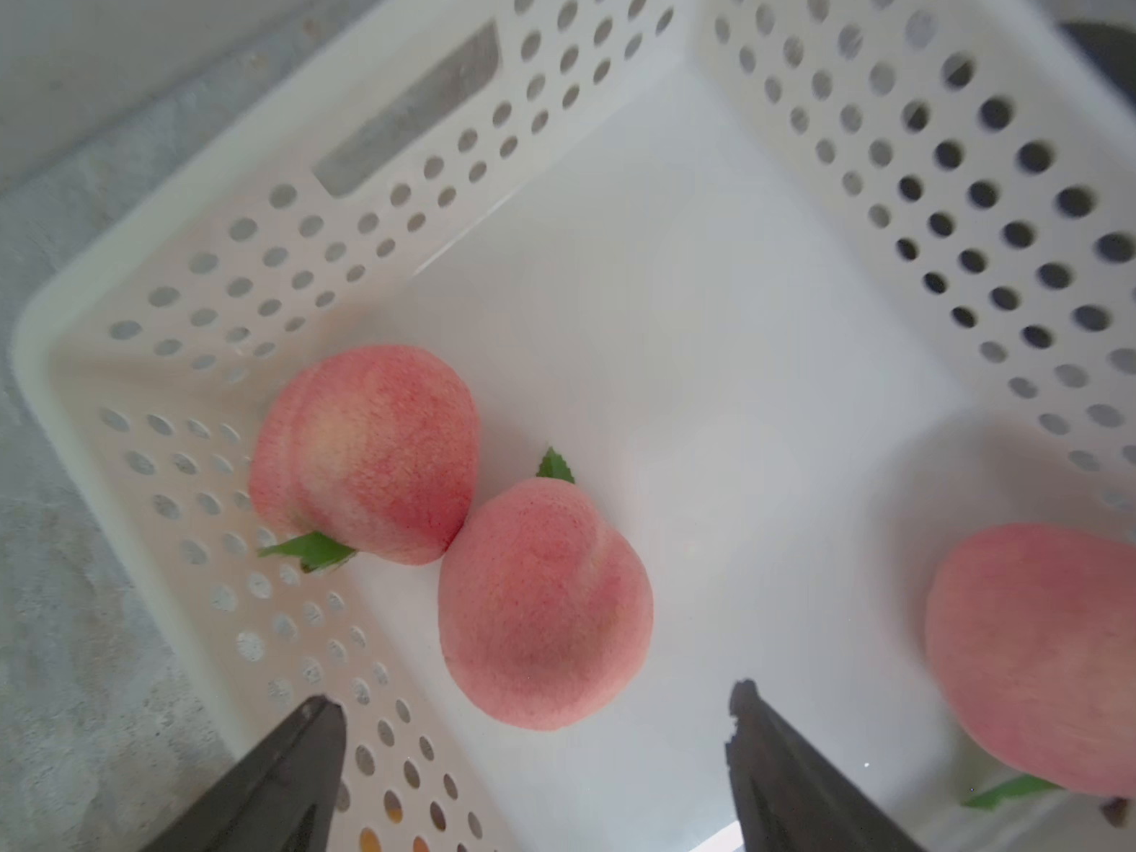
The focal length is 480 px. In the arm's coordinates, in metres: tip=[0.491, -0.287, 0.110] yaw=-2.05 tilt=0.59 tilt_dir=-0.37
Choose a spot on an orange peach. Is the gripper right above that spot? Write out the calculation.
Orange peach: pixel (544, 577)
Spot straight below the gripper: (547, 664)
Offset right in the picture ≈ -0.001 m
Offset up in the picture ≈ 0.020 m
Picture right, in the arm's axes = (cos(yaw), sin(yaw)) = (cos(-2.05), sin(-2.05)) = (-0.461, -0.887)
Picture up, in the arm's axes = (-sin(yaw), cos(yaw)) = (0.887, -0.461)
Move = offset right × picture right + offset up × picture up = -0.001 × (-0.461, -0.887) + 0.020 × (0.887, -0.461) = (0.018, -0.008) m
Target = tip + move = (0.491, -0.287) + (0.018, -0.008) = (0.509, -0.295) m
Distance to move = √(0.018² + (-0.008)²) = 0.01970 m
Lined up (within 0.02 m)? 0.01970 < 0.02, so yes
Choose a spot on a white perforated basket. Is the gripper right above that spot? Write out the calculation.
White perforated basket: pixel (809, 252)
Spot straight below the gripper: (547, 664)
Offset right in the picture ≈ 0.096 m
Offset up in the picture ≈ 0.124 m
Picture right, in the arm's axes = (cos(yaw), sin(yaw)) = (cos(-2.05), sin(-2.05)) = (-0.461, -0.887)
Picture up, in the arm's axes = (-sin(yaw), cos(yaw)) = (0.887, -0.461)
Move = offset right × picture right + offset up × picture up = 0.096 × (-0.461, -0.887) + 0.124 × (0.887, -0.461) = (0.066, -0.142) m
Target = tip + move = (0.491, -0.287) + (0.066, -0.142) = (0.557, -0.429) m
Distance to move = √(0.066² + (-0.142)²) = 0.157 m
Lined up (within 0.02 m)? 0.157 ≥ 0.02, so no
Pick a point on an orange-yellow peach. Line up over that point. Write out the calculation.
Orange-yellow peach: pixel (366, 453)
Spot straight below the gripper: (547, 664)
Offset right in the picture ≈ -0.047 m
Offset up in the picture ≈ 0.050 m
Picture right, in the arm's axes = (cos(yaw), sin(yaw)) = (cos(-2.05), sin(-2.05)) = (-0.461, -0.887)
Picture up, in the arm's axes = (-sin(yaw), cos(yaw)) = (0.887, -0.461)
Move = offset right × picture right + offset up × picture up = -0.047 × (-0.461, -0.887) + 0.050 × (0.887, -0.461) = (0.066, 0.019) m
Target = tip + move = (0.491, -0.287) + (0.066, 0.019) = (0.557, -0.268) m
Distance to move = √(0.066² + 0.019²) = 0.069 m
Lined up before the move (within 0.02 m)? 0.069 ≥ 0.02, so no
